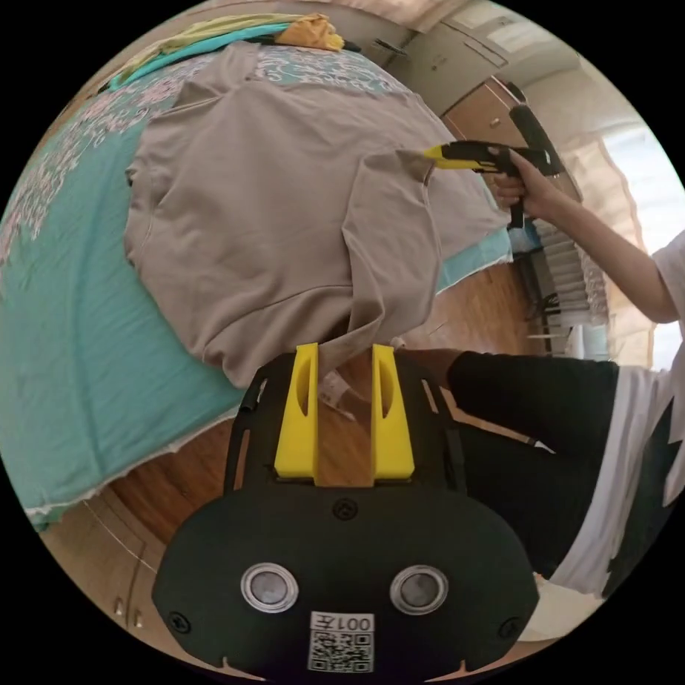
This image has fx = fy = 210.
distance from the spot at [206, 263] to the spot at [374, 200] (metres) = 0.21
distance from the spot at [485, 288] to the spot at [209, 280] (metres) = 1.69
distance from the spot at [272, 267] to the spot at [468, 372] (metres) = 0.45
